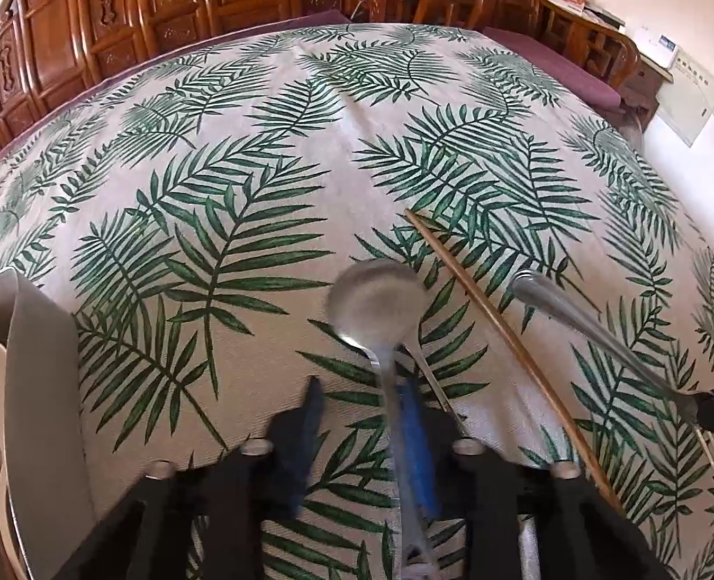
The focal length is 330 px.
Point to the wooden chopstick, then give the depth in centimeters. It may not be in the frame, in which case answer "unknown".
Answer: (513,341), 14.0 centimetres
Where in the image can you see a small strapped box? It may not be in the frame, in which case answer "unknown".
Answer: unknown
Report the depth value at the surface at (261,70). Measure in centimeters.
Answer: 28.7 centimetres
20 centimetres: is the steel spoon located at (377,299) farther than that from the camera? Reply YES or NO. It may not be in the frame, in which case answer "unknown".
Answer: NO
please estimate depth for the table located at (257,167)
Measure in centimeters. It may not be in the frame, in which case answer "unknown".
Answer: 19.6 centimetres
